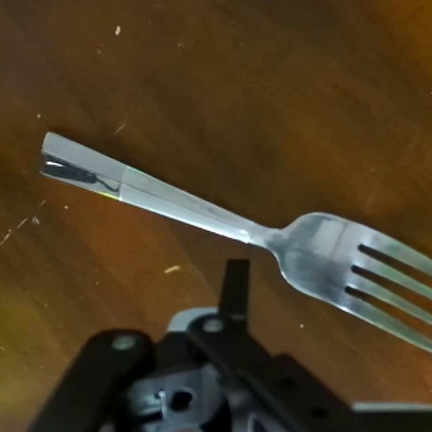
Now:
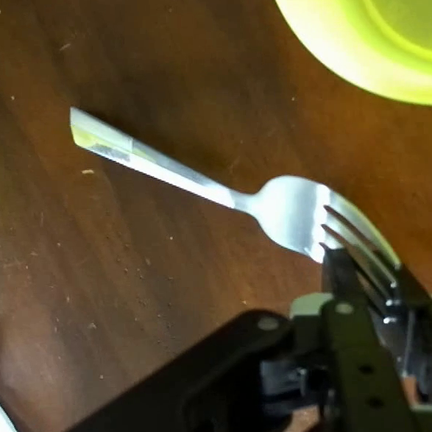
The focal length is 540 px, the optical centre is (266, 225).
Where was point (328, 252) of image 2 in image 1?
moved
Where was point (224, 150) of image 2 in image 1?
[351, 188]
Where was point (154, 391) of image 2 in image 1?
on the gripper
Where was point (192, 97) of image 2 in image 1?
[291, 135]
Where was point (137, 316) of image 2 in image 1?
out of view
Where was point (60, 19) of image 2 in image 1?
[109, 100]
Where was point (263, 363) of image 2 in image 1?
on the gripper
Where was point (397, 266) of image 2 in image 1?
on the gripper
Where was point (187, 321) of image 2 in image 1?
out of view
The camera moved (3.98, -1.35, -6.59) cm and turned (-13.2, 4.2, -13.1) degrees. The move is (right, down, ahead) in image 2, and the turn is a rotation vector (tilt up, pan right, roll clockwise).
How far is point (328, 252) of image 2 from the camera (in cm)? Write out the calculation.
In image 1: it moved, so can't triangulate
Estimated depth: about 16.5 cm
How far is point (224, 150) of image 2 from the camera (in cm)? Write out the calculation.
In image 1: (351, 188)
Lens distortion: small
Without the rotation = (351, 188) rotated by (13.2, -4.2, 13.1) degrees = (334, 77)
Shift in x = 334 - 224 = 110 px
Pixels from centre = 334 - 266 = 68 px
Depth = (focal length * move right - pixels from centre * move ahead) / shift = (540 * 3.98 - 68 * (-6.59)) / 110 = (2149.2 - (-448.12)) / 110 = 2597.32 / 110 = 23.6 cm
